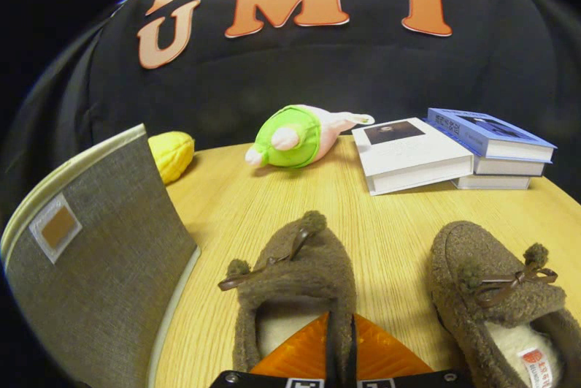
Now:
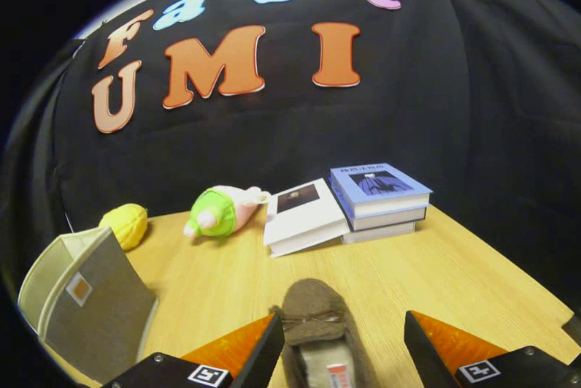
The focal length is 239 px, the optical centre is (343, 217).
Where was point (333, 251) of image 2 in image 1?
[449, 196]
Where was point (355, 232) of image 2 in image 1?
[474, 176]
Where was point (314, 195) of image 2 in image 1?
[415, 131]
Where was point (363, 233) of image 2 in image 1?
[481, 179]
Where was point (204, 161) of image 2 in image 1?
[268, 95]
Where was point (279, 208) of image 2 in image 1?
[372, 140]
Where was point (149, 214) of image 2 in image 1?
[196, 146]
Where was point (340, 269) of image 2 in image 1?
[468, 219]
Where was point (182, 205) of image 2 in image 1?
[237, 140]
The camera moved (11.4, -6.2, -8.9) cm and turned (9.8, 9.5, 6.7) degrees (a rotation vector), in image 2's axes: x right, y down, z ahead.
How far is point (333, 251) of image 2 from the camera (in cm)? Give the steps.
Match in image 1: (449, 196)
Lens distortion: too large to triangulate
Depth by eye ≈ 42.6 cm
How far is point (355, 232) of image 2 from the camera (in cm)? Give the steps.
Match in image 1: (474, 176)
Lens distortion: too large to triangulate
Depth by eye ≈ 44.7 cm
